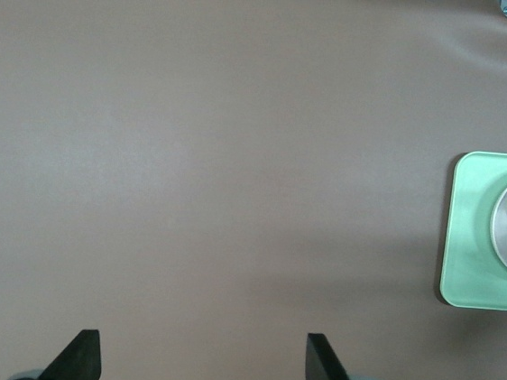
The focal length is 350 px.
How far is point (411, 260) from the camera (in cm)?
59.9
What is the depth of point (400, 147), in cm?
58.8
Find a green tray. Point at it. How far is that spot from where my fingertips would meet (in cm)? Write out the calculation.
Where the fingertips would meet: at (203, 352), depth ~ 16.4 cm
Green tray: at (476, 280), depth ~ 59.9 cm
Ahead = object depth - fingertip depth = 59.9 - 16.4 = 43.5 cm
Right of the fingertips ~ 44.5 cm
Down from the fingertips ~ 4.1 cm
Straight-line distance = sqrt(ahead**2 + right**2 + down**2) = sqrt(43.5**2 + 44.5**2 + 4.1**2) = 62.4 cm
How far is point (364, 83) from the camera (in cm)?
58.1
